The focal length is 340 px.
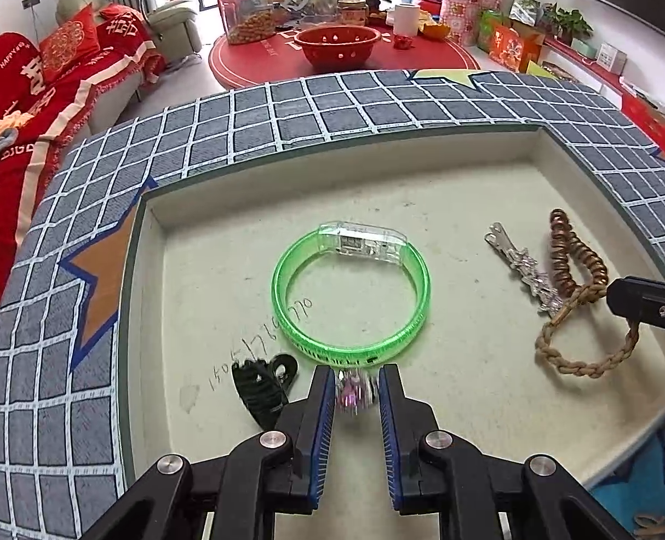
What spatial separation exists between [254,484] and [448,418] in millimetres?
98

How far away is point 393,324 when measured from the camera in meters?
0.16

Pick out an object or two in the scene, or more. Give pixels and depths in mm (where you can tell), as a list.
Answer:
- dark green hair clip (262,384): 118 mm
- green translucent bangle (298,264)
- round red table (262,65): 684 mm
- cream tray (463,199): 205 mm

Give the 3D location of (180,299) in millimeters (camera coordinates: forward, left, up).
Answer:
(175, 85, -15)

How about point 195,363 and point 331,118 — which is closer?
point 195,363

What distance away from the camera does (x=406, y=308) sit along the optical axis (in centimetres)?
16.2

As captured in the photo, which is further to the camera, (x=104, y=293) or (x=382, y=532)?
(x=104, y=293)

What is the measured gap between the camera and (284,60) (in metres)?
0.69

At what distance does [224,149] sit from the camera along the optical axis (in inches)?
10.26

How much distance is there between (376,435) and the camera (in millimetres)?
128

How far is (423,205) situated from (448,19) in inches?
98.01

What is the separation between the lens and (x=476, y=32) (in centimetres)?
187.2

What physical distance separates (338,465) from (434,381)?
56 mm

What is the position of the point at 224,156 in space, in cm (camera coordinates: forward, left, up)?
(25.3, 8.7, 9.1)

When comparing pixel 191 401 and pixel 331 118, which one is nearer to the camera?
pixel 191 401

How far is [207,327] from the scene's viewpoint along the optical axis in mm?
163

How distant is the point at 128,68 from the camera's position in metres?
1.24

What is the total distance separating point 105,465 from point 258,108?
1.040 feet
